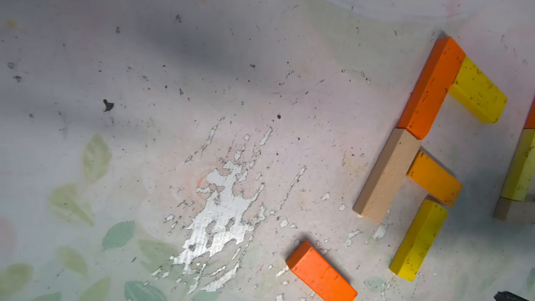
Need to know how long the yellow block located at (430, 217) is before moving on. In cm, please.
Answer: 8.9 cm
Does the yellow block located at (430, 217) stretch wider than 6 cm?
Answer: No
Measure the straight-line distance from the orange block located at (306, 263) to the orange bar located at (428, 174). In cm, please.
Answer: 15.7 cm
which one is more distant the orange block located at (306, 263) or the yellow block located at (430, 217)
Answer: The yellow block
